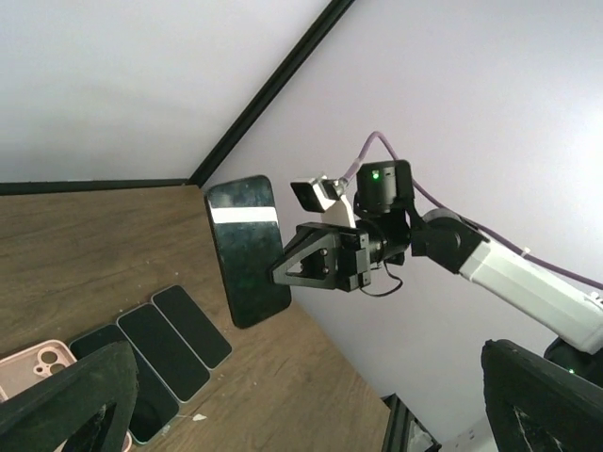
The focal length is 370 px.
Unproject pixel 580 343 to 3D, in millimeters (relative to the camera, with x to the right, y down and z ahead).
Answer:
(313, 129, 414)

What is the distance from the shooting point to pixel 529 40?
2.271 feet

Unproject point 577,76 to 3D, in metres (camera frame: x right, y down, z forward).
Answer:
(0.501, -0.281, 0.672)

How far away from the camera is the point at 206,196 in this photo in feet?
1.074

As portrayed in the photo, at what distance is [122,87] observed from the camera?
0.569 m

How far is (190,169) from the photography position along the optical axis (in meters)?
0.935

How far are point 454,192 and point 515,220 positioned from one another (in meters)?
0.131

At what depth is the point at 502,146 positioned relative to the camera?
0.731m

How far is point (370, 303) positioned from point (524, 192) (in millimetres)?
402

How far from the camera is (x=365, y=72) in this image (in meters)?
0.807

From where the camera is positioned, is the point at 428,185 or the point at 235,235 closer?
the point at 235,235

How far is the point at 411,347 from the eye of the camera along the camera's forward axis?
0.854m

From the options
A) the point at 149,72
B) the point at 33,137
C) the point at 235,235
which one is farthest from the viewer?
the point at 149,72

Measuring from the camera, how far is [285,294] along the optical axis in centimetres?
39.0

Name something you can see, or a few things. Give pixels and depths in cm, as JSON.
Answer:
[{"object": "phone", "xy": [246, 250], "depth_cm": 35.4}]

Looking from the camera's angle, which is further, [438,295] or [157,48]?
[438,295]

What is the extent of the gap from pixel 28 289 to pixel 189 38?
436mm

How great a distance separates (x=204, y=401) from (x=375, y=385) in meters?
0.515
